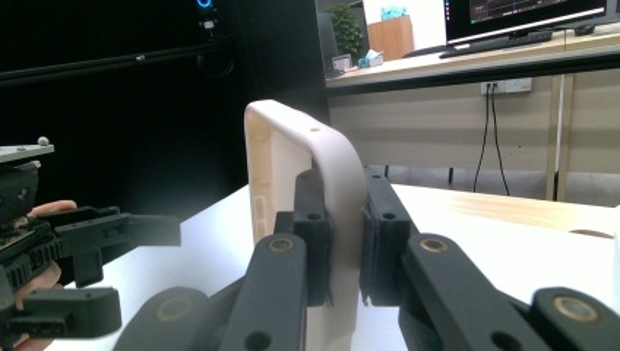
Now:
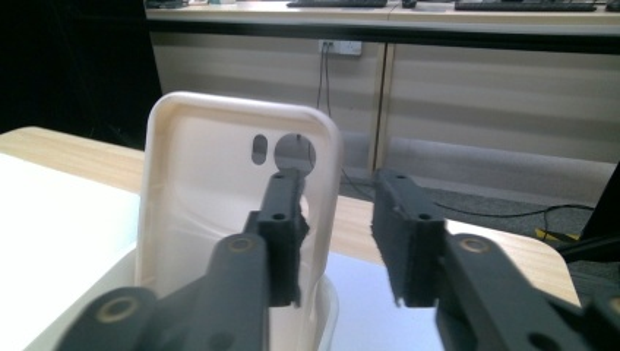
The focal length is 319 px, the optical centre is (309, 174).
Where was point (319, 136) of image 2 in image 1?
moved
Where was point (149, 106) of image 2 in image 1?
hidden
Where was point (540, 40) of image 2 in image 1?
out of view
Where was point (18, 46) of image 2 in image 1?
[233, 122]
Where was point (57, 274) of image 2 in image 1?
hidden
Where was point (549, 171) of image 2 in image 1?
out of view
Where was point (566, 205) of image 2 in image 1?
out of view
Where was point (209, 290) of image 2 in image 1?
on the gripper
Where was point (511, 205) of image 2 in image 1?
out of view
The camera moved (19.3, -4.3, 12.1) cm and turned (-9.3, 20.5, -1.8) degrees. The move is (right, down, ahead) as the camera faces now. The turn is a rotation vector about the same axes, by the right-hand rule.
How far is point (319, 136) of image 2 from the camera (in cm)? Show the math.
In image 1: it moved, so can't triangulate
Depth by eye ≈ 11.7 cm
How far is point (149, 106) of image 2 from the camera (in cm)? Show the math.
In image 1: hidden, so can't triangulate
Depth by eye ≈ 129.6 cm
